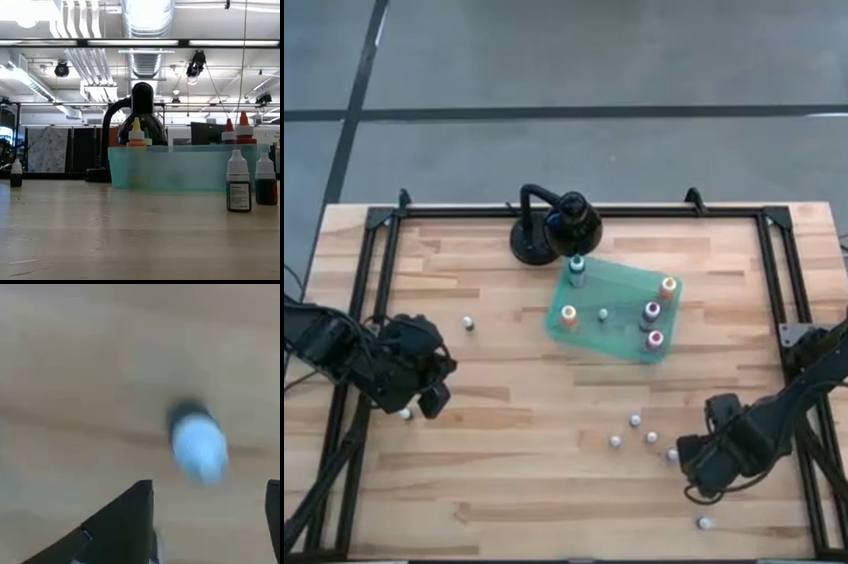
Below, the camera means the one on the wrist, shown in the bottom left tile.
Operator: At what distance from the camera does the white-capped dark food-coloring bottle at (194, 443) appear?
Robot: 0.115m
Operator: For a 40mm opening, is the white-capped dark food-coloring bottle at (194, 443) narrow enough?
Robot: Yep
